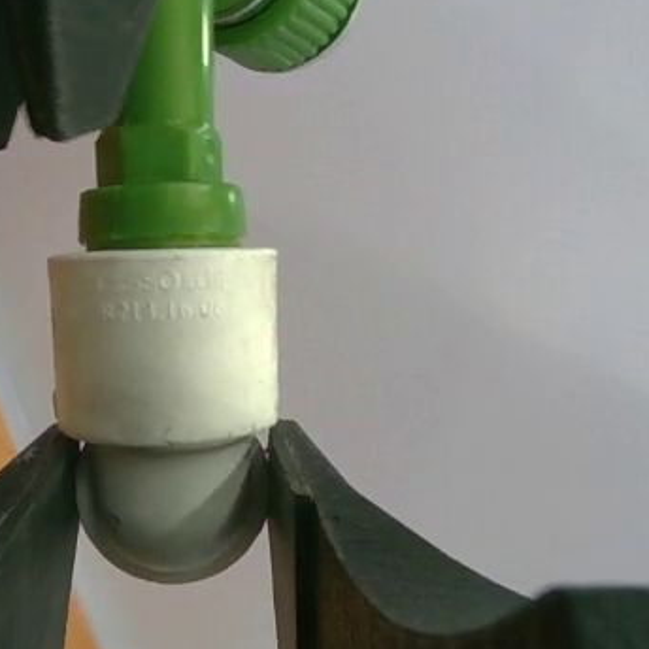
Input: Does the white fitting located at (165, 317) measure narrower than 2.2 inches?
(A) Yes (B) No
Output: A
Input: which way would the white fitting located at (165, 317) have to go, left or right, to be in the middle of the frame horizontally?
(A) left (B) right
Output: B
